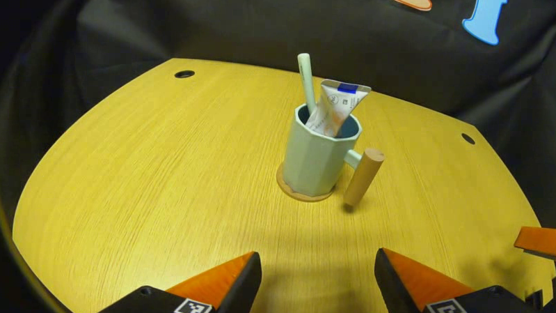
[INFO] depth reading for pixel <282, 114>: 0.41 m.
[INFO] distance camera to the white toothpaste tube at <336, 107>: 0.16 m.
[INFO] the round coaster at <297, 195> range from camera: 0.26 m.
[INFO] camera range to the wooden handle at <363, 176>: 0.19 m.
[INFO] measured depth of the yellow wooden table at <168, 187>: 0.25 m.
